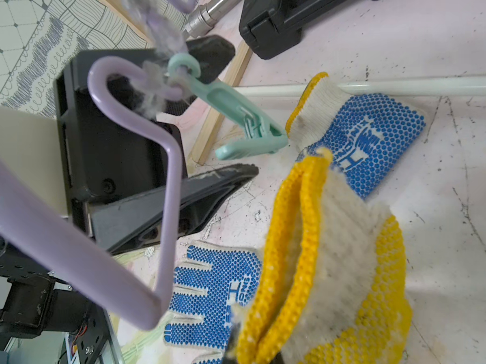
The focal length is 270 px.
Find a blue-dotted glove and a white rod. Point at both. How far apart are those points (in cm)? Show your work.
Blue-dotted glove: pixel (368, 128), depth ≈ 23.6 cm
White rod: pixel (457, 84), depth ≈ 21.5 cm
Gap across the image ≈ 6.8 cm
Depth gap = 23.6 - 21.5 = 2.1 cm
Total distance = sqrt(gap across the image^2 + depth gap^2) = sqrt(6.8^2 + 2.1^2) = 7.1 cm
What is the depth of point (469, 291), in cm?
17.6
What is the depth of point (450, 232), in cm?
19.3
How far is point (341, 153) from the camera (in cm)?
25.6
